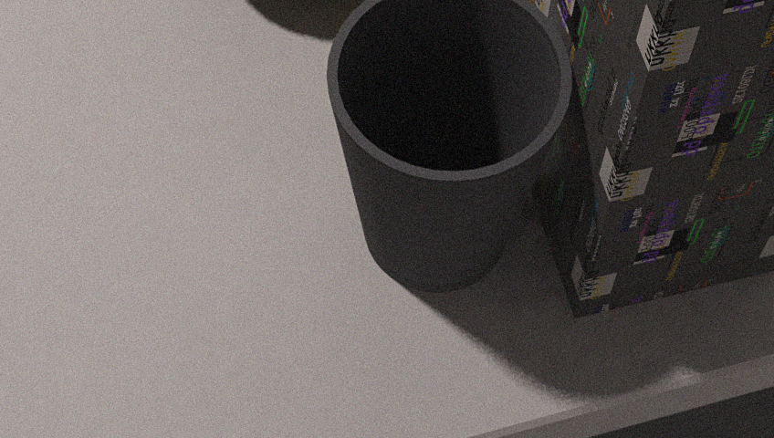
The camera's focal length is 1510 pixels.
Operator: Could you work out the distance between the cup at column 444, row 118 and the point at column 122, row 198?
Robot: The point at column 122, row 198 lies at a distance from the cup at column 444, row 118 of about 11.3 centimeters.
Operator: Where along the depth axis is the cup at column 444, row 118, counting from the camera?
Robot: Measured from the camera, the cup at column 444, row 118 is 49.1 centimeters away.
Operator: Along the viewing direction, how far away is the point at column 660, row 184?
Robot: The picture puts the point at column 660, row 184 at a depth of 42.0 centimeters.
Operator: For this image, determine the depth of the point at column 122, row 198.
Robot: In this image, the depth of the point at column 122, row 198 is roughly 51.1 centimeters.
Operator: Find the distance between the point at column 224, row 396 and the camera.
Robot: The distance from the camera to the point at column 224, row 396 comes out to 47.9 centimeters.
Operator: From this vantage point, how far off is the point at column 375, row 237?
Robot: The range from the camera to the point at column 375, row 237 is 47.5 centimeters.
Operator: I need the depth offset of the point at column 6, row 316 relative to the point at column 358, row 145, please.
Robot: The range offset of the point at column 6, row 316 beyond the point at column 358, row 145 is 7.7 centimeters.
